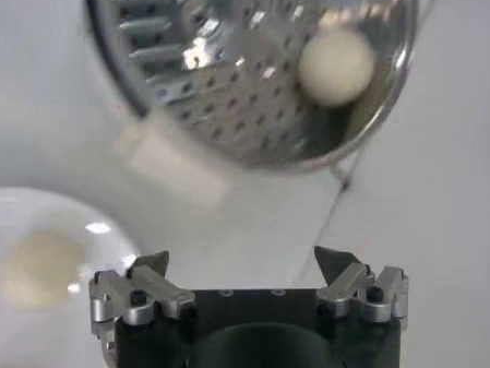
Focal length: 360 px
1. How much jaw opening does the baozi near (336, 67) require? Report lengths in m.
roughly 0.081 meters
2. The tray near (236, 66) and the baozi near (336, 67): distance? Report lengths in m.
roughly 0.101 meters
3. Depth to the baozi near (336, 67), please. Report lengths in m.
roughly 0.356 meters
